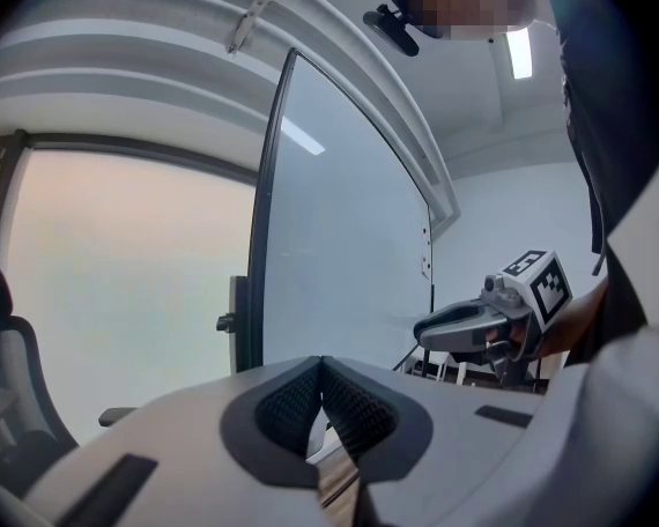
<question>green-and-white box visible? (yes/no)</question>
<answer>no</answer>
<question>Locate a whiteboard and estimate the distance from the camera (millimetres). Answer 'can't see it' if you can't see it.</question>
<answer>(337, 234), 340mm</answer>
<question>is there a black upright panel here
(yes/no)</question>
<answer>no</answer>
